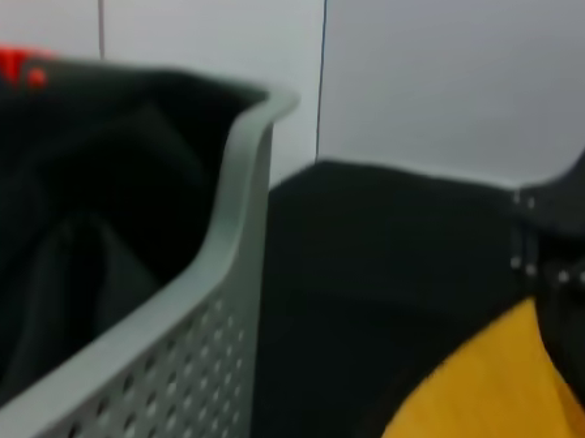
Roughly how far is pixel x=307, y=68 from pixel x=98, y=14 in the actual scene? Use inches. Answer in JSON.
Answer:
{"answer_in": 12.3}
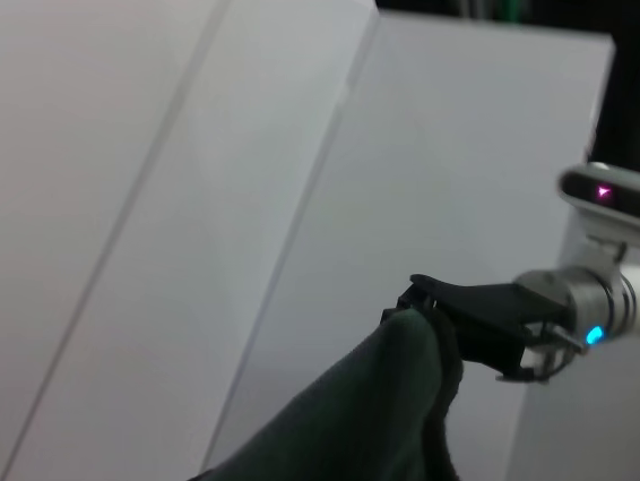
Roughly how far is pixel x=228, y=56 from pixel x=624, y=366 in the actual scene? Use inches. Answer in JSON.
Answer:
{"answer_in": 39.3}
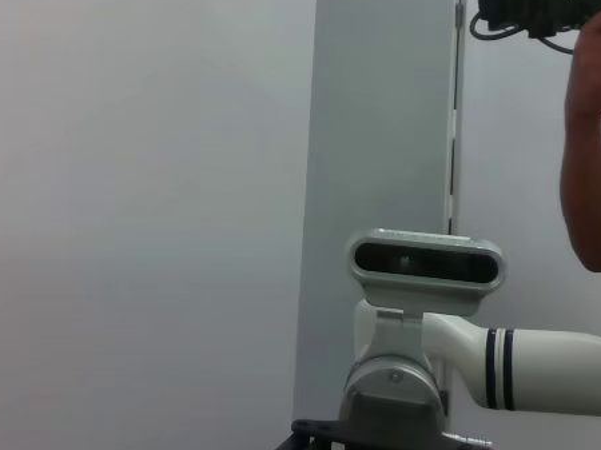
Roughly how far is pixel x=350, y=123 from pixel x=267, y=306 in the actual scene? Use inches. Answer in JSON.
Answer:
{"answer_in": 23.9}
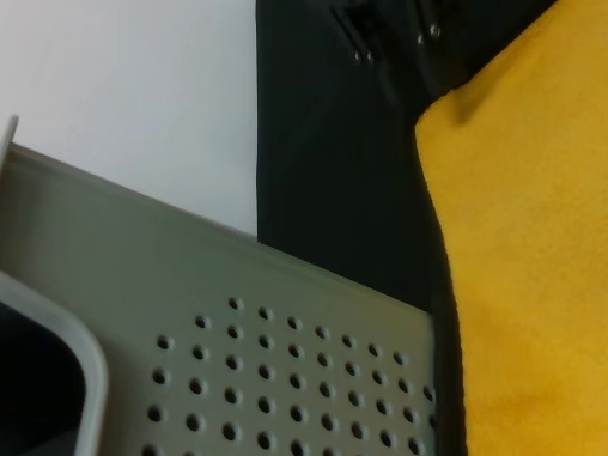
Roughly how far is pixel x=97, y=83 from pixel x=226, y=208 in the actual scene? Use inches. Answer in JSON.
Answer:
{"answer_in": 4.9}
